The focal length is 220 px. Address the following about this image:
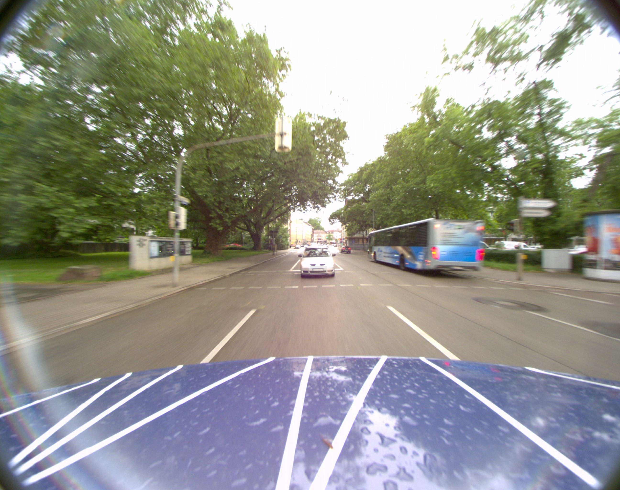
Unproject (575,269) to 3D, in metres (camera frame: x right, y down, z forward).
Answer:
(15.39, 1.27, 12.66)

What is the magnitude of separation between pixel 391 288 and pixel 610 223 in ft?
35.2

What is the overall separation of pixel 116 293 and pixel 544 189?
76.9 ft

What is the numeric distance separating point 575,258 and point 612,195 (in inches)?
224

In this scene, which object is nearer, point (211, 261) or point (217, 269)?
point (217, 269)

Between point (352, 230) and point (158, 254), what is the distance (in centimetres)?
4927

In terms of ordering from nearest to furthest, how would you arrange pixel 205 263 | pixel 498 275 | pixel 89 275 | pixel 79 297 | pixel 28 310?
pixel 28 310 → pixel 79 297 → pixel 89 275 → pixel 498 275 → pixel 205 263

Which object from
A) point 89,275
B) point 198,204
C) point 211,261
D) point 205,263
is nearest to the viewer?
point 89,275

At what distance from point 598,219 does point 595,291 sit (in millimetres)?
4041

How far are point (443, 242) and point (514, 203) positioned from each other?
9386 mm

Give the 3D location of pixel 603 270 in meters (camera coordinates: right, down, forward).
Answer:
(13.25, 1.05, 9.89)

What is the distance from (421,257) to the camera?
11250 millimetres

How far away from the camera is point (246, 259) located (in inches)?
872

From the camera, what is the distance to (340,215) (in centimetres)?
5027

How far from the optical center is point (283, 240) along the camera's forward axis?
58675mm

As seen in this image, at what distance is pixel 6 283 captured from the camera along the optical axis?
8328 mm

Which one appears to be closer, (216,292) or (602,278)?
(216,292)

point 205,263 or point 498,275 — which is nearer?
point 498,275

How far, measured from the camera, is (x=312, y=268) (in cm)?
1055

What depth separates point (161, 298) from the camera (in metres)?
7.09

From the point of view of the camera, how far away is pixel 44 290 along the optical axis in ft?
25.4

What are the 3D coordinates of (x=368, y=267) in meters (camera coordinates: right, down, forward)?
(4.13, 1.48, 15.84)

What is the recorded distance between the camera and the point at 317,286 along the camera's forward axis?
879 centimetres
